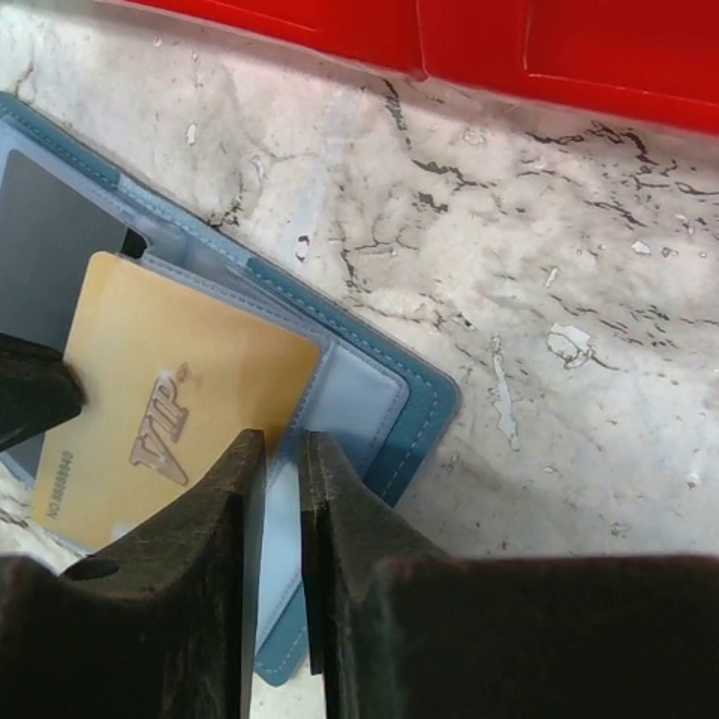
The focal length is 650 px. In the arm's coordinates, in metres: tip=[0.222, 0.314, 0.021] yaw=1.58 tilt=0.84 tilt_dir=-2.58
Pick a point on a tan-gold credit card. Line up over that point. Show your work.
Tan-gold credit card: pixel (192, 373)
Going straight down, the gripper lands at: (292, 440)
Error right in the picture ≈ -0.023 m
Error up in the picture ≈ 0.015 m
Picture right, in the arm's axes = (cos(yaw), sin(yaw)) = (cos(1.58), sin(1.58)) = (-0.009, 1.000)
Picture up, in the arm's axes = (-sin(yaw), cos(yaw)) = (-1.000, -0.009)
Move = error right * picture right + error up * picture up = -0.023 * (-0.009, 1.000) + 0.015 * (-1.000, -0.009) = (-0.015, -0.023) m
New position = tip + move = (0.222, 0.314) + (-0.015, -0.023) = (0.207, 0.291) m
Length of the move = sqrt((-0.015)^2 + (-0.023)^2) = 0.027 m
Lined up before the move (within 0.02 m)? 0.027 >= 0.02, so no
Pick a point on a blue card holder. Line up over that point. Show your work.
Blue card holder: pixel (56, 208)
Going straight down, the gripper lands at: (292, 440)
Error right in the picture ≈ -0.075 m
Error up in the picture ≈ 0.055 m
Picture right, in the arm's axes = (cos(yaw), sin(yaw)) = (cos(1.58), sin(1.58)) = (-0.009, 1.000)
Picture up, in the arm's axes = (-sin(yaw), cos(yaw)) = (-1.000, -0.009)
Move = error right * picture right + error up * picture up = -0.075 * (-0.009, 1.000) + 0.055 * (-1.000, -0.009) = (-0.054, -0.075) m
New position = tip + move = (0.222, 0.314) + (-0.054, -0.075) = (0.168, 0.239) m
Length of the move = sqrt((-0.054)^2 + (-0.075)^2) = 0.092 m
Lined up before the move (within 0.02 m)? 0.092 >= 0.02, so no
